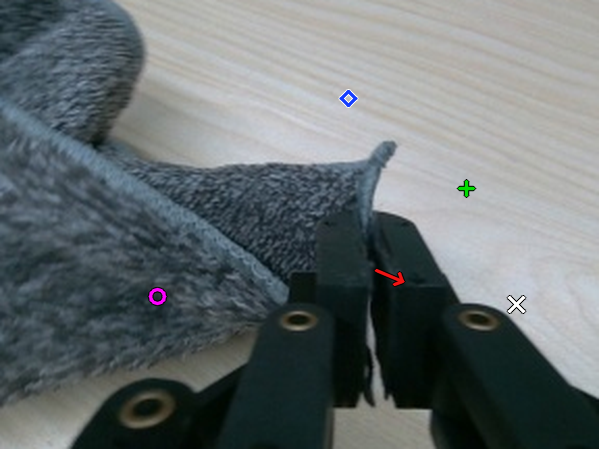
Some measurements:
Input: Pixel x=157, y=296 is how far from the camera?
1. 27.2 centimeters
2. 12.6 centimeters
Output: 2. 12.6 centimeters
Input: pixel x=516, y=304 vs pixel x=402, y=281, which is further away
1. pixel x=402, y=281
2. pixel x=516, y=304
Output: 2. pixel x=516, y=304
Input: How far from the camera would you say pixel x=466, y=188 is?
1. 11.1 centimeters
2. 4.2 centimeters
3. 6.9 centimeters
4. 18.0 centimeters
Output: 4. 18.0 centimeters
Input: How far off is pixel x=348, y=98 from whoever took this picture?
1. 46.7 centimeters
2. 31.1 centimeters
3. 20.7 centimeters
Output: 3. 20.7 centimeters
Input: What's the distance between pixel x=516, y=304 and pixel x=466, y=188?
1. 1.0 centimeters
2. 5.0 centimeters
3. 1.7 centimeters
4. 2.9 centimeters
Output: 2. 5.0 centimeters
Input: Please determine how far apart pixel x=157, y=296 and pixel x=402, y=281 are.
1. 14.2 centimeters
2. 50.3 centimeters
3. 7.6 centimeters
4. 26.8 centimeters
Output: 3. 7.6 centimeters
